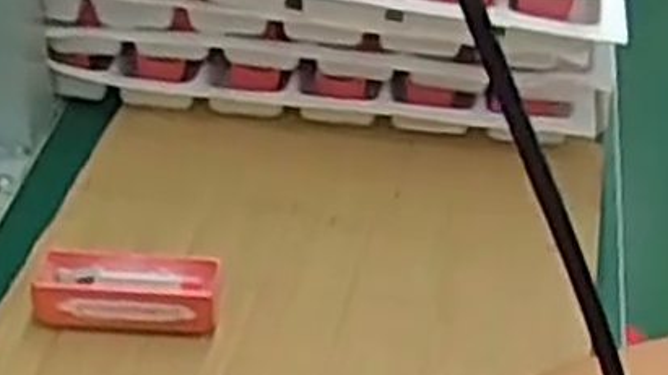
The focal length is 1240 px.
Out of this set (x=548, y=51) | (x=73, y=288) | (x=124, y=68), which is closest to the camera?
(x=73, y=288)

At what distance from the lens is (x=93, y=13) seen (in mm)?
635

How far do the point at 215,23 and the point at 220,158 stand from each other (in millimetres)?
69

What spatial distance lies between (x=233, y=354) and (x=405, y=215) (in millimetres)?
126

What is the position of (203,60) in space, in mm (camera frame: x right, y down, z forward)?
(-70, -68, 660)

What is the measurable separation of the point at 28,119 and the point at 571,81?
11.00 inches

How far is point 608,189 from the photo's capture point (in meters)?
0.65

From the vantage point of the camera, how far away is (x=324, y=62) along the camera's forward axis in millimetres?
640

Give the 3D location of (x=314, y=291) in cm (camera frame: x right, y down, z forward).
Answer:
(-0.9, 5.0, 58.9)

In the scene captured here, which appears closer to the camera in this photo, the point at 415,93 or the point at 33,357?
the point at 33,357

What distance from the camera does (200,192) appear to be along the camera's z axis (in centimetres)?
62.3

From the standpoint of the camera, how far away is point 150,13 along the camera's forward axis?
0.63m

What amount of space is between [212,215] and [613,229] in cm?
21.6

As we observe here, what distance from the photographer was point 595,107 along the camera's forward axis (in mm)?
638

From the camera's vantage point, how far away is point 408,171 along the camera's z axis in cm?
64.4

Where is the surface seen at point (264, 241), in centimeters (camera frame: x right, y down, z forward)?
(-3.4, 2.6, 60.7)

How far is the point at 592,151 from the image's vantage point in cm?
64.1

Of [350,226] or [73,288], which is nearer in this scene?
[73,288]

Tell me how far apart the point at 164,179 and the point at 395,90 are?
0.416 feet

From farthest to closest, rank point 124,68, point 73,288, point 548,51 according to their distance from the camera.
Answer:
point 124,68, point 548,51, point 73,288

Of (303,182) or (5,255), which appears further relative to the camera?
(5,255)

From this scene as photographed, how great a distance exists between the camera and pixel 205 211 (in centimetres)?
61.6

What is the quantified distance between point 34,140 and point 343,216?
16.9 cm
